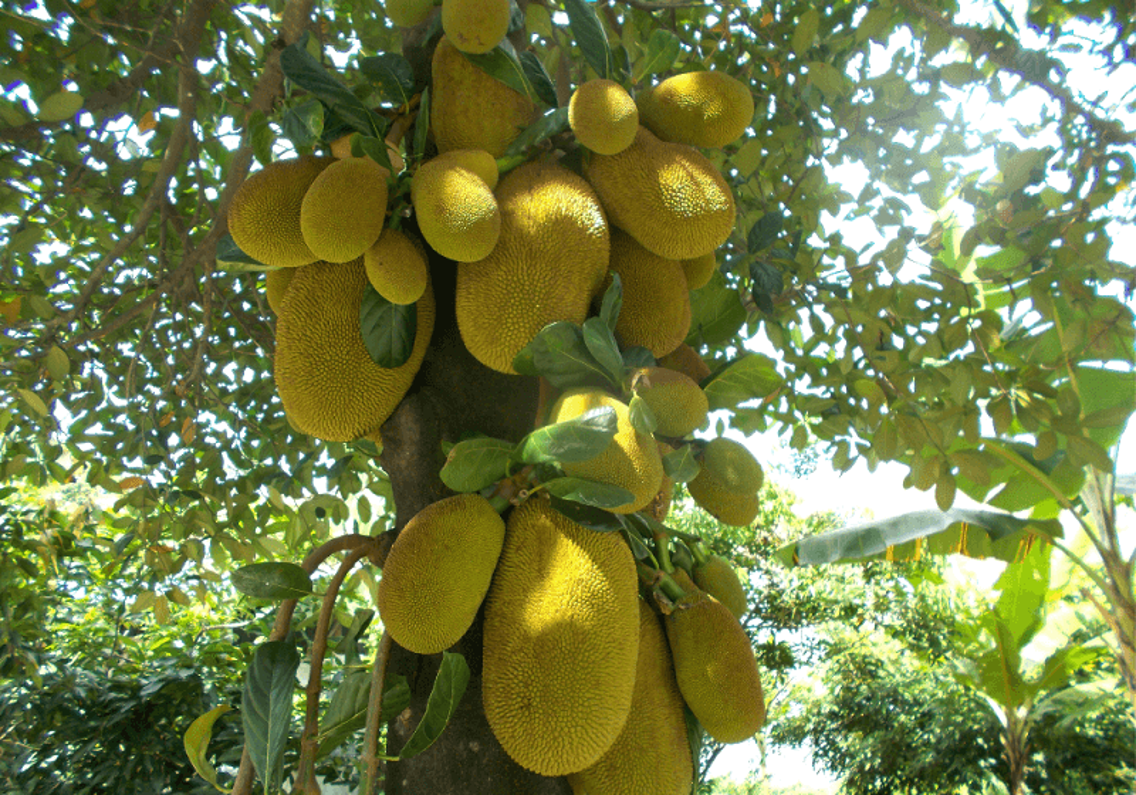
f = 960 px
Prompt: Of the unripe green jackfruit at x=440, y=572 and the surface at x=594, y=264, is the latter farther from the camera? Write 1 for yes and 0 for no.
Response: 1

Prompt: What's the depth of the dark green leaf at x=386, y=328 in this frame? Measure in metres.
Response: Maybe 1.569 metres.

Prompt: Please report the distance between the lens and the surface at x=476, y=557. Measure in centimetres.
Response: Maybe 142.4 centimetres.

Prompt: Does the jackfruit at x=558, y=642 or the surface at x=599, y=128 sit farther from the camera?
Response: The surface at x=599, y=128 is further away.

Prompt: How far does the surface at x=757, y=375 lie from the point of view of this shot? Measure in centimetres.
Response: Its depth is about 172.9 centimetres.

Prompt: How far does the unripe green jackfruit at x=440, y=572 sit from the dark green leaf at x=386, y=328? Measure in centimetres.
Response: Roughly 42.7 centimetres in a straight line.

